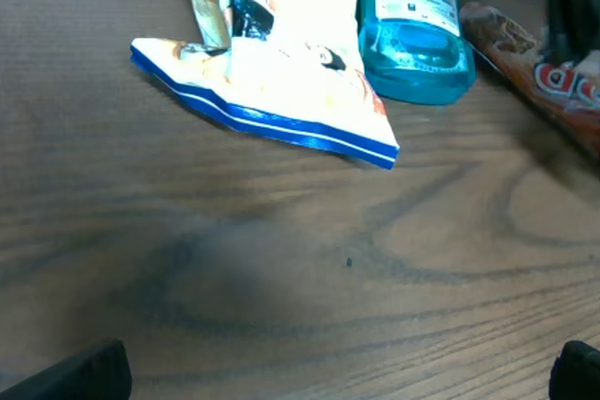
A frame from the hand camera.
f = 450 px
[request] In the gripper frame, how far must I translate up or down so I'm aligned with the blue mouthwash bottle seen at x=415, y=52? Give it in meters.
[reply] Up by 0.039 m
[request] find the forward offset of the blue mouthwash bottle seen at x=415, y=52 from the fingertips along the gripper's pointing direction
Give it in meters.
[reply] 0.211 m
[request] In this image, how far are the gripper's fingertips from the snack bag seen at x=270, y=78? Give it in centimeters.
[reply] 15.9 cm
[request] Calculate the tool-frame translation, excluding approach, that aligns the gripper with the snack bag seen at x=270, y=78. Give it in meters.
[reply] Left by 0.033 m / up by 0.034 m
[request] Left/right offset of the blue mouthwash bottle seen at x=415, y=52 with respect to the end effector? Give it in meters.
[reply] Right by 0.046 m
